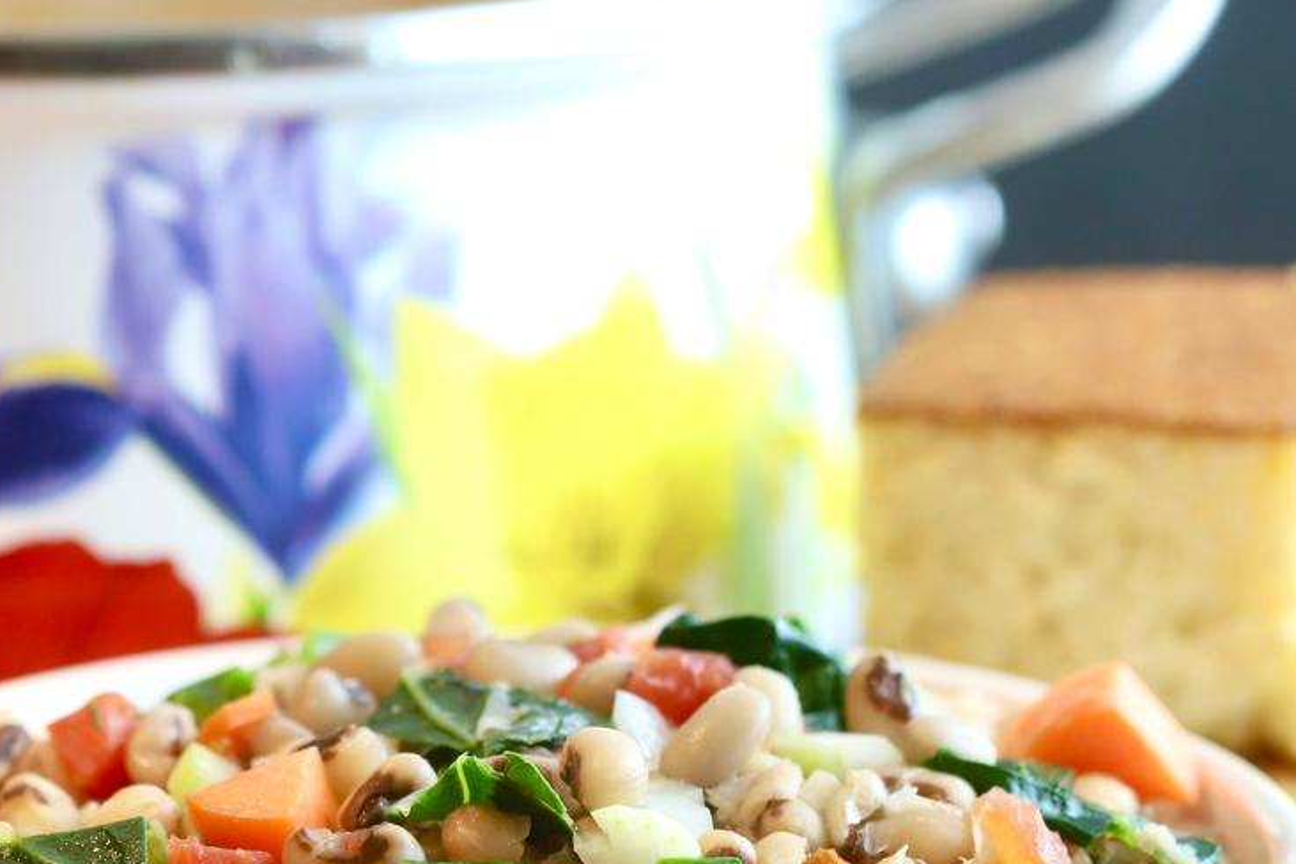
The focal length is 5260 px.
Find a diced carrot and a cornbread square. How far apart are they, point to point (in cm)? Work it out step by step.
Diced carrot: pixel (1109, 732), depth ≈ 49.6 cm
Cornbread square: pixel (1181, 493), depth ≈ 63.4 cm
Difference across the image ≈ 3.5 cm
Depth difference = 63.4 − 49.6 = 13.8 cm
Straight-line distance = √(difference across the image² + depth difference²) = √(3.5² + 13.8²) = 14.2 cm
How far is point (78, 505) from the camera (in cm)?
56.5
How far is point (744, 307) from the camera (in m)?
0.599
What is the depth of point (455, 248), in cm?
57.3
